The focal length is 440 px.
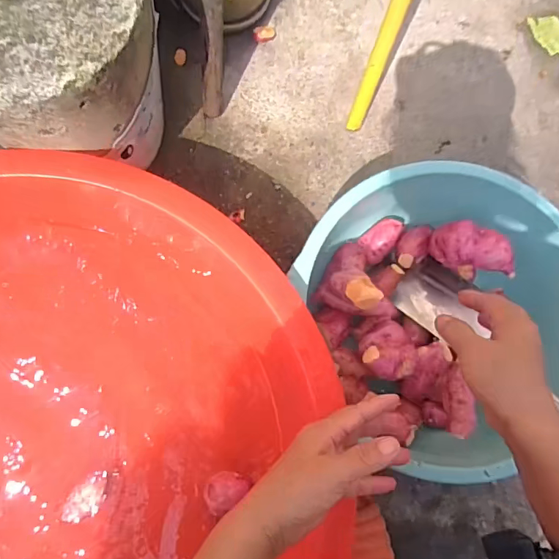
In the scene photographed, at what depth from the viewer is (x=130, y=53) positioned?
40.7cm

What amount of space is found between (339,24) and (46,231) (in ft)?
1.72

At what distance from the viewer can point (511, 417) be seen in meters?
0.35

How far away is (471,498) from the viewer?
2.079ft

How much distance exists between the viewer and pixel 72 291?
0.53 meters

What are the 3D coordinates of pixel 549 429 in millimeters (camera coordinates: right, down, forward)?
(194, 111, 335)

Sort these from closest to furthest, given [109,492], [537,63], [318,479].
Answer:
[318,479], [109,492], [537,63]

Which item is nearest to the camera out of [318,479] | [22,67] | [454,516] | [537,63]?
[318,479]

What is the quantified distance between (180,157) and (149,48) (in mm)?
204

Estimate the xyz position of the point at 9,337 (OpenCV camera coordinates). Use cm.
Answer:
(-32.8, 7.0, 49.5)

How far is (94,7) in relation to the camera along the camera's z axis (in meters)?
0.39

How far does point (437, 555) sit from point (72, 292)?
23.73 inches

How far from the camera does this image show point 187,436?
525mm

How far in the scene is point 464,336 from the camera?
0.39 metres

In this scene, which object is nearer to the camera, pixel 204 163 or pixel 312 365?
pixel 312 365

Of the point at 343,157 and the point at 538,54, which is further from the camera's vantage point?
the point at 538,54

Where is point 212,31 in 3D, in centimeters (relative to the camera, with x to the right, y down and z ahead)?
(-8.2, -28.8, 53.9)

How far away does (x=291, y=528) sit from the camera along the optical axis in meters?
0.30

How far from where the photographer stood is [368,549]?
54.1 centimetres

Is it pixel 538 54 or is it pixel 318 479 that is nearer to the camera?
pixel 318 479

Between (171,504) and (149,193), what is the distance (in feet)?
1.18

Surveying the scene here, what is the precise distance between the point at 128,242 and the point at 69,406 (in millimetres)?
217

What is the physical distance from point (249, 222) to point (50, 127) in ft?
0.97
